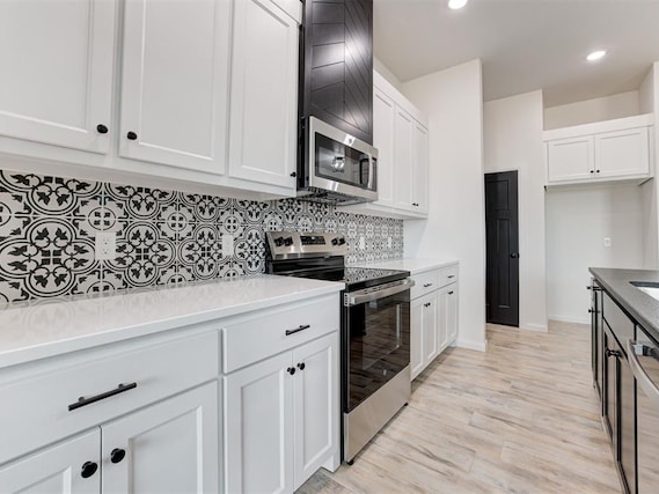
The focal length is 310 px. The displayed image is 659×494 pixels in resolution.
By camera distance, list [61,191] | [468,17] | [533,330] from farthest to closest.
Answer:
[533,330]
[468,17]
[61,191]

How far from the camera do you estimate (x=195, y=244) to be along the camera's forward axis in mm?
1572

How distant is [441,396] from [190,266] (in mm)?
1916

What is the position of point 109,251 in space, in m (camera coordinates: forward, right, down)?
(1.28, -0.89, 0.02)

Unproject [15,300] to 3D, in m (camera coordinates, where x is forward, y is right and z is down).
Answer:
(1.06, -1.05, 0.18)

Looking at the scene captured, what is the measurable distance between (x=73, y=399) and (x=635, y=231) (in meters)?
5.41

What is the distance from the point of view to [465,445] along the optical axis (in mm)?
1690

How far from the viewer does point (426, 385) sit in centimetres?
239

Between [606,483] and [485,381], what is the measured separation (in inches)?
41.4

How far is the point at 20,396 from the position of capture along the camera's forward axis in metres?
0.65

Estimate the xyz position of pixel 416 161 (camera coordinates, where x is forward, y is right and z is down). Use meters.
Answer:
(3.20, 0.90, -0.89)

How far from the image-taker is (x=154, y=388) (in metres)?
0.85

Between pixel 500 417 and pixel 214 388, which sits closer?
pixel 214 388

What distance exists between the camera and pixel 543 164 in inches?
149

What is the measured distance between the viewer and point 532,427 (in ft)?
6.08

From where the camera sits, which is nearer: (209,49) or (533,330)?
(209,49)

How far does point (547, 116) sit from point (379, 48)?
2952mm

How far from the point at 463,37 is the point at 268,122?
7.93 ft

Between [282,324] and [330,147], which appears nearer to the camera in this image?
[282,324]

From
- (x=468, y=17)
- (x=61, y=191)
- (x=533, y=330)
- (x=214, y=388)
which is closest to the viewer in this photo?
(x=214, y=388)

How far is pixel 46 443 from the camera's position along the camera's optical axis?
2.23 ft

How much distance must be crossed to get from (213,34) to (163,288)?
1.10 meters

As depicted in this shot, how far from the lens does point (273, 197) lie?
175 cm
